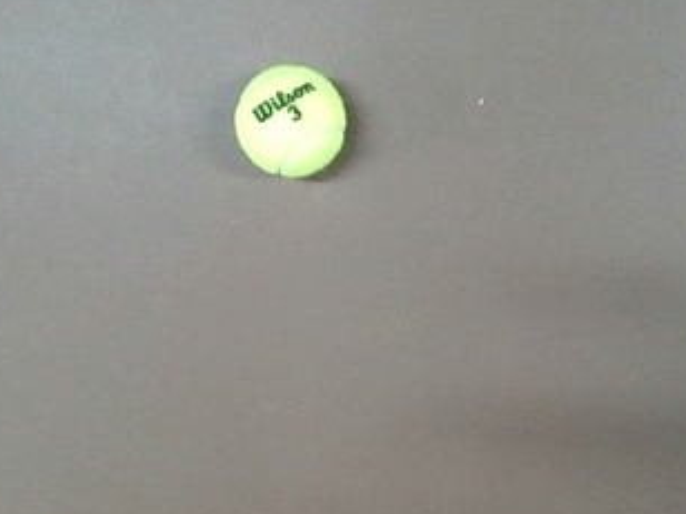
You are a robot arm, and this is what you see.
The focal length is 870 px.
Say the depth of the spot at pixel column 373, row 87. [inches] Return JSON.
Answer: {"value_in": 22.9}
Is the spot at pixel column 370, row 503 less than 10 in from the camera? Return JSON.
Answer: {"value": false}
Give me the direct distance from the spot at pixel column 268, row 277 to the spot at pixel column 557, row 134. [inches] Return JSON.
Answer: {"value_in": 8.5}
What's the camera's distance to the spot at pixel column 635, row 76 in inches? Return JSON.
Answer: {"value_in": 22.4}
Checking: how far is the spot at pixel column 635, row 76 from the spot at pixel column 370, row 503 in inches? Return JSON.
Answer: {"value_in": 13.6}
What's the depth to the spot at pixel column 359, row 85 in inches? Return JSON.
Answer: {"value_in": 22.9}
